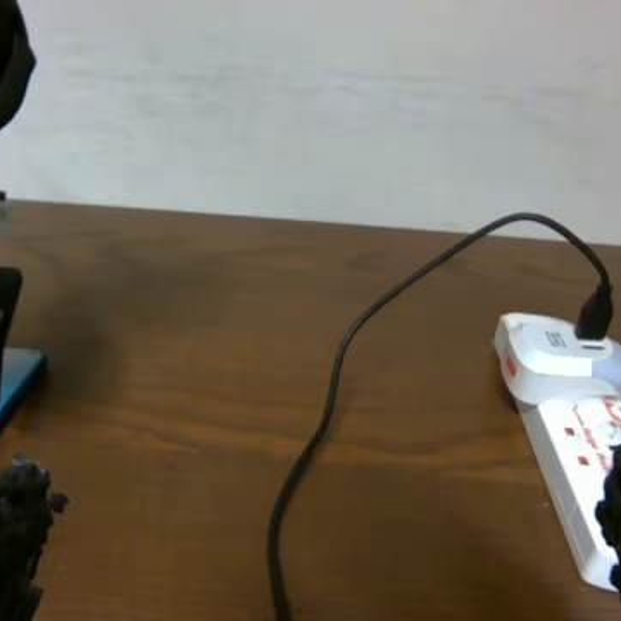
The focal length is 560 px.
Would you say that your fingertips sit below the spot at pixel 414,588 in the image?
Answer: no
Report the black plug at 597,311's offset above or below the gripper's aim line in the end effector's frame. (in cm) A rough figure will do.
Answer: 7 cm down
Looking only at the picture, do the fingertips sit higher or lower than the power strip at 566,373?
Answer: lower
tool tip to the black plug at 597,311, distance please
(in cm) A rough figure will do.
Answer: 29 cm
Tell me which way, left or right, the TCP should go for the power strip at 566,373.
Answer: right
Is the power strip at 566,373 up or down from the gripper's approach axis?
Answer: down
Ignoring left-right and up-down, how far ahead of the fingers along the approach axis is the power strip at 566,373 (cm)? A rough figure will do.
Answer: 21 cm
